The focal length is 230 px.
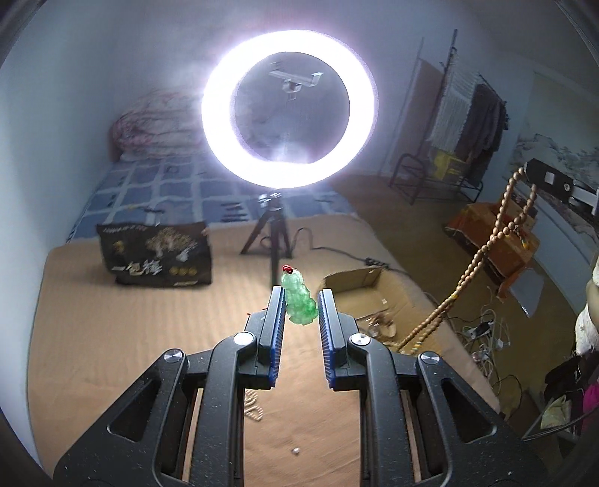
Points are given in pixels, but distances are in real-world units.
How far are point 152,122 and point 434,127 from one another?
1.966 meters

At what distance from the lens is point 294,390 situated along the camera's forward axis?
0.312 metres

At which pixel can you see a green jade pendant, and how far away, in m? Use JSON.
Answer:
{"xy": [298, 305], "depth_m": 0.117}

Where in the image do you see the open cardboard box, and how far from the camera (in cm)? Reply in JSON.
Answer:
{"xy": [356, 279], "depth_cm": 49.0}

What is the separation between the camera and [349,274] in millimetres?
471

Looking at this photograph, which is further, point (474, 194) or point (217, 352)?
point (474, 194)

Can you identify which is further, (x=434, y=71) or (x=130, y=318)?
(x=434, y=71)

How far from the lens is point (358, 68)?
265 mm

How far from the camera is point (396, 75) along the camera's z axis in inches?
59.61

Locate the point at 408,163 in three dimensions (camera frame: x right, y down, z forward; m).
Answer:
(1.069, -0.721, 2.028)

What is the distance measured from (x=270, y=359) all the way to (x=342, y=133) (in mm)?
349

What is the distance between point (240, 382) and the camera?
6.5 centimetres

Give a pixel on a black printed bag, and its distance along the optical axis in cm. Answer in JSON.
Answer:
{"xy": [157, 255], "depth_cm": 37.5}

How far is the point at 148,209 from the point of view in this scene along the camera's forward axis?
59.8 centimetres

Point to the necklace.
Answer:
(483, 255)

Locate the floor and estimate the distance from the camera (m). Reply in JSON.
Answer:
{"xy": [486, 337], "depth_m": 0.778}

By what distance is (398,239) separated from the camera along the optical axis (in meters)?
1.353

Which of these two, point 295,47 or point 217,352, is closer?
point 217,352

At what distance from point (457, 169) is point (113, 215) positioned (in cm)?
262.7

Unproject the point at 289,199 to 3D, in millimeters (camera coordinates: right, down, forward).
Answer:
(-36, -128, 804)

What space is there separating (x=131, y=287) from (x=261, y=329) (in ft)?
1.482

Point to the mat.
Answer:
[112,337]

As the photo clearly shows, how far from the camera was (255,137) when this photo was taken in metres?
0.323
